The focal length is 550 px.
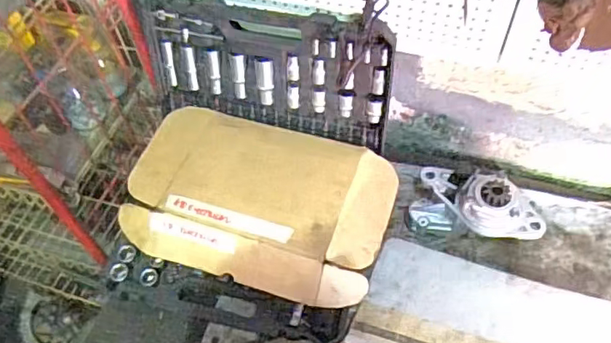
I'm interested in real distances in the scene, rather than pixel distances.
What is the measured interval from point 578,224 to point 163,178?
0.660 metres

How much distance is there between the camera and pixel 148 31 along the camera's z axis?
0.869 metres

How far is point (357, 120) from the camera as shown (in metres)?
0.856

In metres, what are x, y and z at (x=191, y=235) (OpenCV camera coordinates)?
(-0.162, 0.091, 0.784)

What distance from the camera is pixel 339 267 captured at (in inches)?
29.05

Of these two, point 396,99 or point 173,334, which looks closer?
point 173,334

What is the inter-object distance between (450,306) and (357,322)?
0.137 m

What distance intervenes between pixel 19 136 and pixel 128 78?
0.855 ft

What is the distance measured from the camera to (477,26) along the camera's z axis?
0.708m

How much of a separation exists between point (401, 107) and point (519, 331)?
15.74 inches

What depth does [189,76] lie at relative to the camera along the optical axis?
893 millimetres

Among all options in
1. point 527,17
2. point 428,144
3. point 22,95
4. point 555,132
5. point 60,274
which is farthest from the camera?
point 60,274

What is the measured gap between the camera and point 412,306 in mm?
799

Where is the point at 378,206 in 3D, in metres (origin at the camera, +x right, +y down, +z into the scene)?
(0.106, 0.051, 0.797)

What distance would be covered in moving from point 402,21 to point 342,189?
24.6cm

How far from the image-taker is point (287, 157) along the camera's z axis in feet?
2.766

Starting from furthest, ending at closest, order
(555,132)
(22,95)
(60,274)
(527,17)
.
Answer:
1. (60,274)
2. (555,132)
3. (22,95)
4. (527,17)

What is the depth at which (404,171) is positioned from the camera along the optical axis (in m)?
0.939

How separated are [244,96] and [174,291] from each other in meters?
0.322

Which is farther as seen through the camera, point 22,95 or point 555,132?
point 555,132

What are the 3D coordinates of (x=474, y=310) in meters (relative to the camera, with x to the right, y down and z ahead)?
(0.242, 0.199, 0.787)

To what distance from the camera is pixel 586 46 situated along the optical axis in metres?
0.646

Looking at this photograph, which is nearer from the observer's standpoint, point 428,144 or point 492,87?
point 492,87
